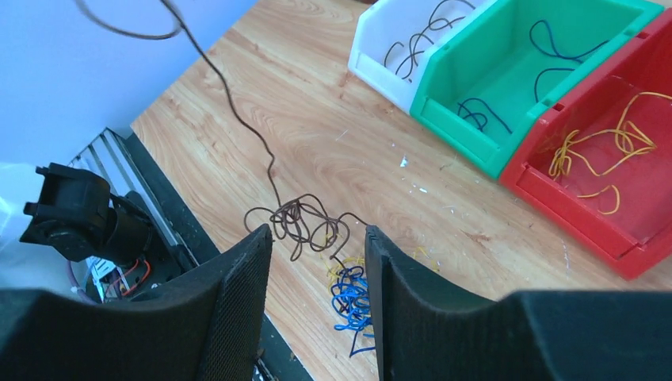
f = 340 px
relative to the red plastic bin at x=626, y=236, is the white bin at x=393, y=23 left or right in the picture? left
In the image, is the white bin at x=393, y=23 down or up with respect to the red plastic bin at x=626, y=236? up
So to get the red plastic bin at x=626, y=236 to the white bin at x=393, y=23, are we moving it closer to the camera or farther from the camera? farther
